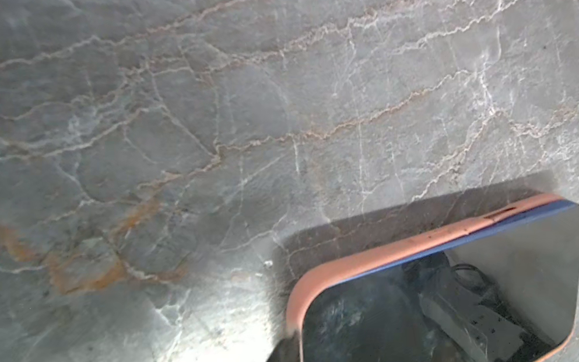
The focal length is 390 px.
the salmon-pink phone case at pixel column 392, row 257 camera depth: 13.5 centimeters
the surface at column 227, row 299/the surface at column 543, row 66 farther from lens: the surface at column 543, row 66
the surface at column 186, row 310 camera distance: 13.0 centimeters
